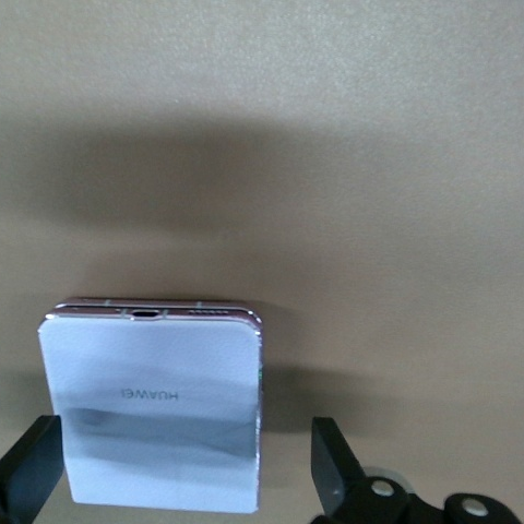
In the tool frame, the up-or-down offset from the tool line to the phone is 27 millimeters up.
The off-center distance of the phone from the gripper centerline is 9 millimeters left.
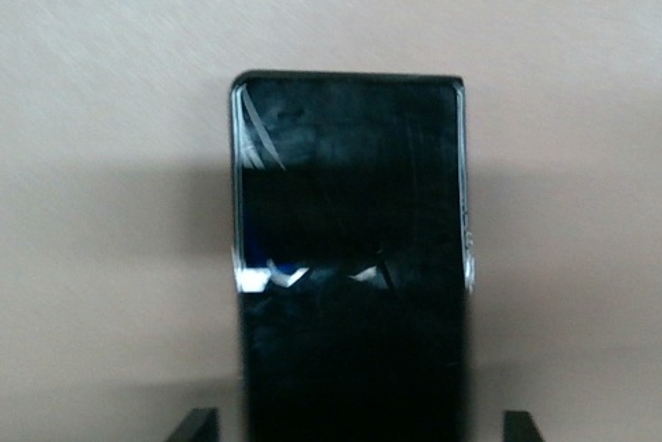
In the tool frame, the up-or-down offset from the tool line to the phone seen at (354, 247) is 58 millimeters up.
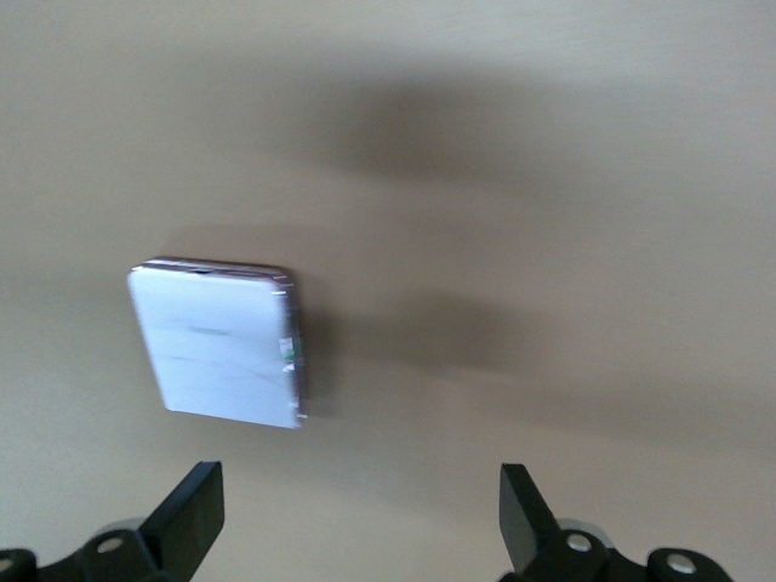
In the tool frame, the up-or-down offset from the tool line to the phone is 46 millimeters up.
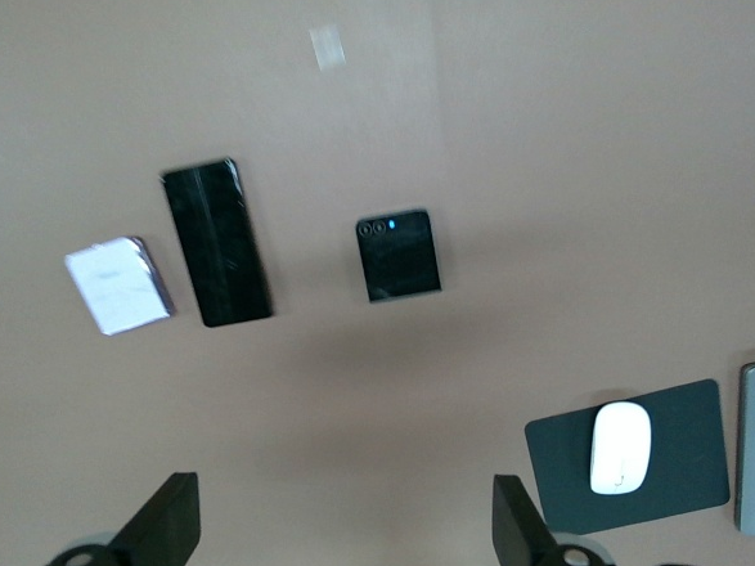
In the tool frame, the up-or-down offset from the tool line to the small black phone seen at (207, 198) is 128 millimeters up.
